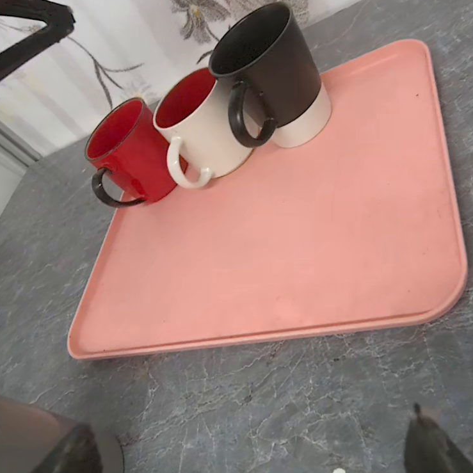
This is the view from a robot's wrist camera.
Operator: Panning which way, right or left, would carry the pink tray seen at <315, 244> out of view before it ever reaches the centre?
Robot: Left.
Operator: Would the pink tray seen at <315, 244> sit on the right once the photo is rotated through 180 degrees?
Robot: No.
